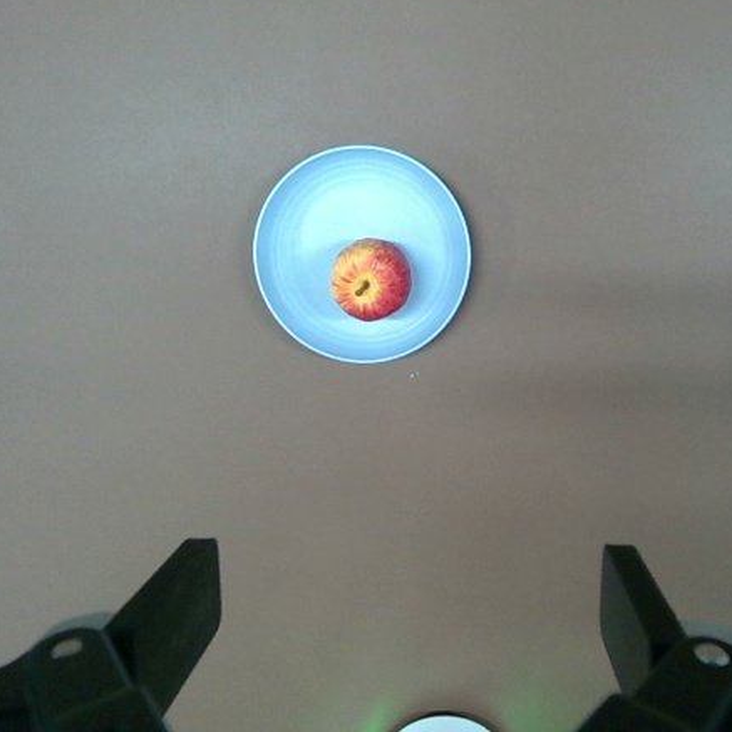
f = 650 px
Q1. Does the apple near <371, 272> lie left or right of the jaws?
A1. To center on the apple near <371, 272>, the arm must translate left.

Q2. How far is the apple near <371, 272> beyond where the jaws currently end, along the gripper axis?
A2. Moving straight along its axis, the tool tip reaches the level of the apple near <371, 272> after 402 millimeters.

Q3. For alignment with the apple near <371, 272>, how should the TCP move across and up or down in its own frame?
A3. In the gripper frame, pointing the fingers straight at the apple near <371, 272> calls for a shift of 60 millimeters left and 83 millimeters up.

